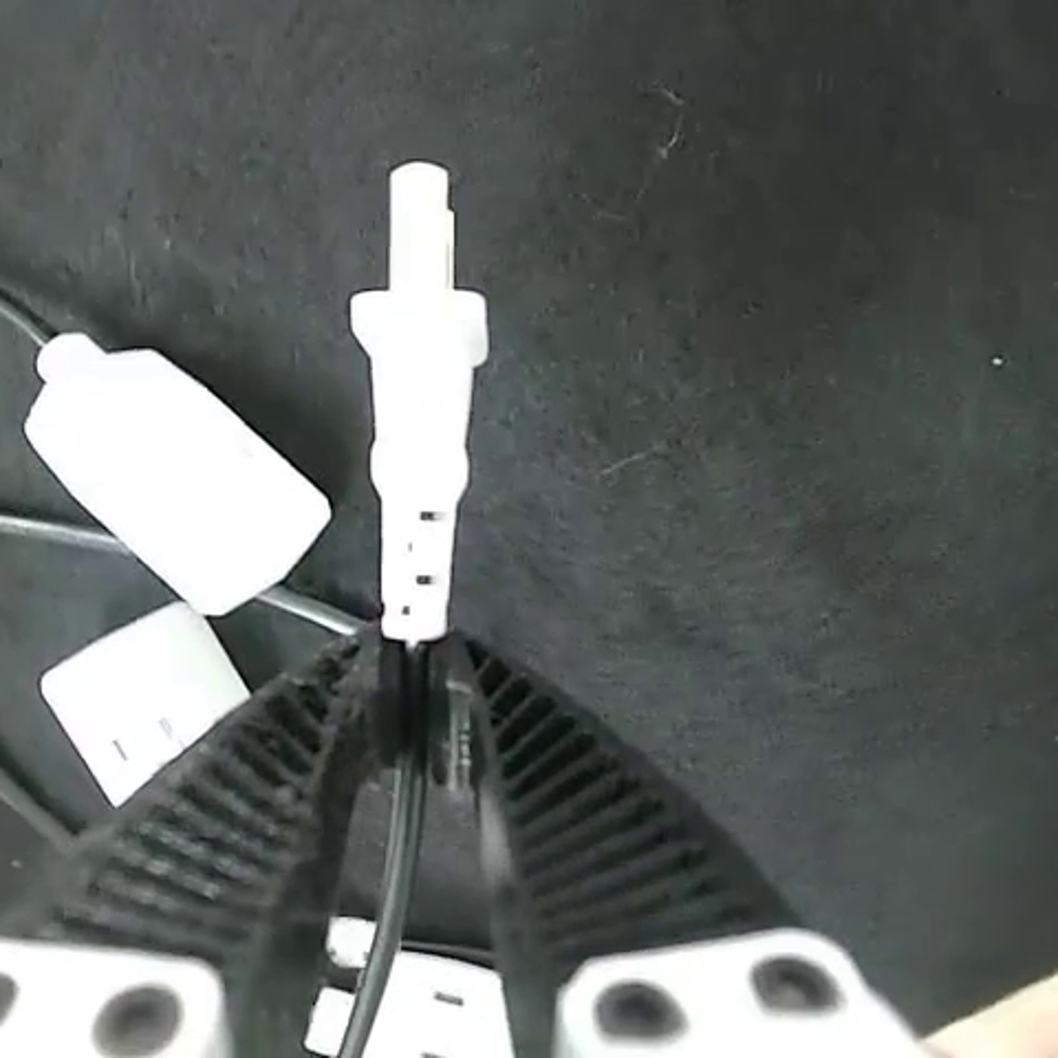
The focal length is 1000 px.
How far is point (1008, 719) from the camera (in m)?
0.17
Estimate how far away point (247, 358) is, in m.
0.18
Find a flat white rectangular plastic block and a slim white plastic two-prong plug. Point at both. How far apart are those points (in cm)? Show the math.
Flat white rectangular plastic block: at (148, 702), depth ≈ 19.1 cm
Slim white plastic two-prong plug: at (419, 441), depth ≈ 11.4 cm
Gap across the image ≈ 7.1 cm
Depth gap = 19.1 - 11.4 = 7.7 cm
Straight-line distance = sqrt(gap across the image^2 + depth gap^2) = sqrt(7.1^2 + 7.7^2) = 10.5 cm
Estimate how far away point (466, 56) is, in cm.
15.9
